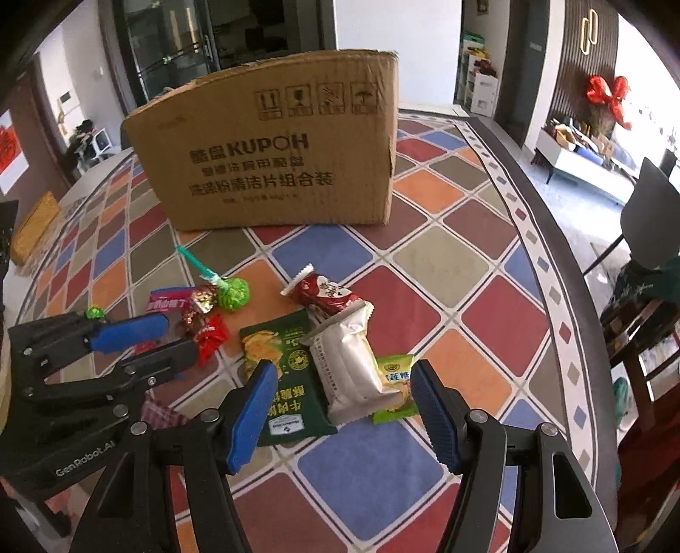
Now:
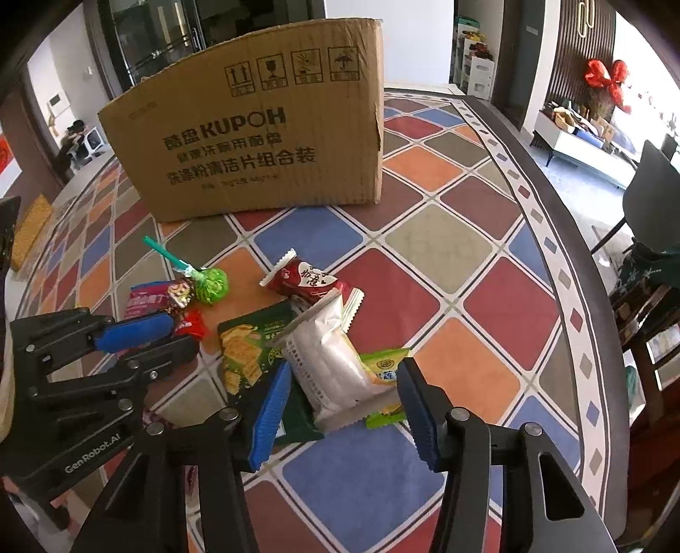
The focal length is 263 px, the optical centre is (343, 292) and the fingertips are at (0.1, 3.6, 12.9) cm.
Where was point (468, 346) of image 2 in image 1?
[465, 354]
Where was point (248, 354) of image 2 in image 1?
[270, 356]
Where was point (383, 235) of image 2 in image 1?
[391, 253]
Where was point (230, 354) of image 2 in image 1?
[252, 357]
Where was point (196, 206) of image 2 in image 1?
[216, 218]
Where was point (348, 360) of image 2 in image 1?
[365, 363]
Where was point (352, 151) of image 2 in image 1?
[366, 178]
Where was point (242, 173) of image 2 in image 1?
[264, 191]
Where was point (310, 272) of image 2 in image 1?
[328, 285]
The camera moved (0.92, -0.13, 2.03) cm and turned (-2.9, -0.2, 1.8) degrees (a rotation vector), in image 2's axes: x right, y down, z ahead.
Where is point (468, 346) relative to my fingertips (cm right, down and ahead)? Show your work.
In image 1: (465, 354)
Lens distortion: too large to triangulate
Depth by eye ≈ 14.6 cm
Right of the camera ≈ 7.6 cm
Down from the camera ≈ 3.3 cm
From the fingertips = (right, down, depth) - fingertips = (7.6, 3.3, 14.6) - (0.1, 3.6, 12.9) = (7.5, -0.3, 1.7) cm
Between the fingers? no
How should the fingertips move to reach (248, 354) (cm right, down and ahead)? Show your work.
In image 1: (270, 356)
Lens distortion: too large to triangulate
Depth by eye ≈ 14.2 cm
Right of the camera ≈ -5.5 cm
Down from the camera ≈ 3.5 cm
From the fingertips = (right, down, depth) - fingertips = (-5.5, 3.5, 14.2) - (0.1, 3.6, 12.9) = (-5.6, -0.1, 1.3) cm
Between the fingers? no
